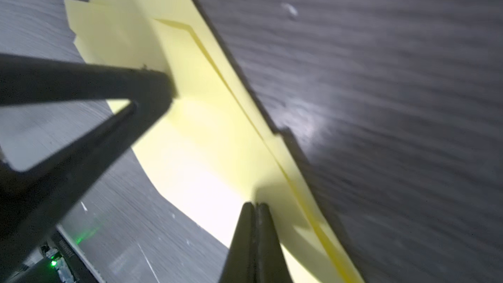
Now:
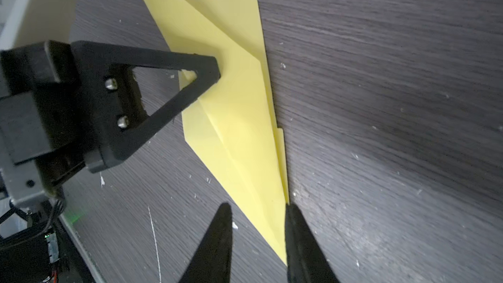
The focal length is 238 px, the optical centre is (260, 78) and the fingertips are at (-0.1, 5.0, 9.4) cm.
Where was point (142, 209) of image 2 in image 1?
[132, 244]
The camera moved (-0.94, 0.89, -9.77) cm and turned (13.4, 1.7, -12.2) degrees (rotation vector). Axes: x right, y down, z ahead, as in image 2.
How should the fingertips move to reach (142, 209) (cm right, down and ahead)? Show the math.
Same point in image 1: (132, 244)
Lens distortion: small
Corrected for the turn = (132, 244) rotated by (-13.4, -1.7, 12.2) degrees = (47, 307)
Disparity in y = 307 - 209 = 98 px
Pixels from centre = 307 - 78 = 229 px
Depth = (focal length * move down - pixels from centre * move ahead) / disparity = (238 * 0.89 - 229 * (-9.77)) / 98 = (211.82 - (-2237.33)) / 98 = 2449.15 / 98 = 25.0 cm
Right of the camera: about -12.3 cm
Down from the camera: about 12.9 cm
From the fingertips = (right, down, depth) - fingertips = (-12.3, 12.9, 25.0) - (-0.1, 5.0, 9.4) = (-12.2, 7.9, 15.6) cm
Would closing now pinch that exact spot? no
